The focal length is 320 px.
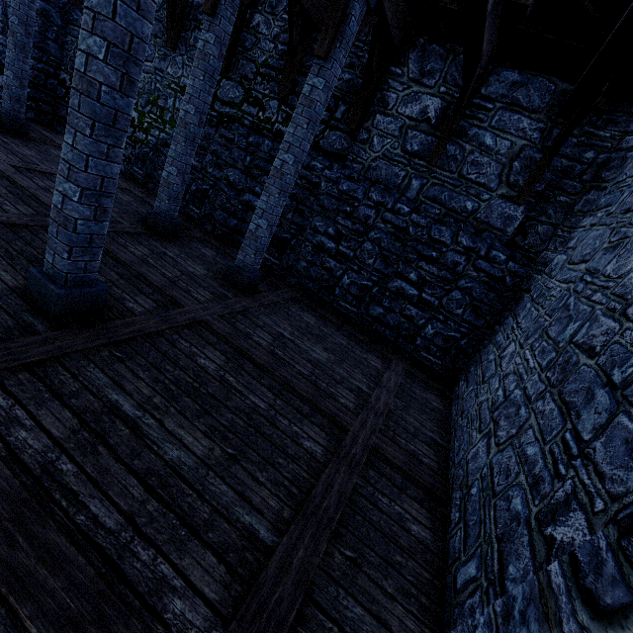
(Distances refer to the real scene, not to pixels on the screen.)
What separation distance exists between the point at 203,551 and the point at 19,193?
6.94m

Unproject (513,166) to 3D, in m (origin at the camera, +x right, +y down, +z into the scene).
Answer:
(3.93, -2.98, 6.30)

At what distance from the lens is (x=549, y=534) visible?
206 centimetres

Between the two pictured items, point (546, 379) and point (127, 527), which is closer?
point (127, 527)

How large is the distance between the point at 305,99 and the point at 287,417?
5.05m

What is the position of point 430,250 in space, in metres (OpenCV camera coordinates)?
(2.46, -1.42, 6.82)

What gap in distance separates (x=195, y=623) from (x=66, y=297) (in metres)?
3.17

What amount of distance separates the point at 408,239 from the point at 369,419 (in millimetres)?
4313

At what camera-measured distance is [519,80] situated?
19.8 ft

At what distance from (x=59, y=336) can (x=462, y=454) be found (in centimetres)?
493

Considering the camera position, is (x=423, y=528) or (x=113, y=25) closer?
(x=113, y=25)

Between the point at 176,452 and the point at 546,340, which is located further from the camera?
the point at 546,340

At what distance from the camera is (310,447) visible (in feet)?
11.5

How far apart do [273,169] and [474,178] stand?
4171 mm

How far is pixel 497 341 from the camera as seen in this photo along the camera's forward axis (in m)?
5.86

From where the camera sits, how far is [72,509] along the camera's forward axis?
2.06 meters

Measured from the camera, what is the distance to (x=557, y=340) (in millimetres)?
3641

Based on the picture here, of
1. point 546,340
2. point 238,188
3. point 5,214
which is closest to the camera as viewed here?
point 546,340

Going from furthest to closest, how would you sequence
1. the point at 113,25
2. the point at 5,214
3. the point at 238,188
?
the point at 238,188, the point at 5,214, the point at 113,25

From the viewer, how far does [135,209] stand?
7824 millimetres

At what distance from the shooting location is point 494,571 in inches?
91.9

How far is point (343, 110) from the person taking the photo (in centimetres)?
752

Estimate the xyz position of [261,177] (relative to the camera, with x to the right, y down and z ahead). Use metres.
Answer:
(-1.43, -3.62, 8.24)
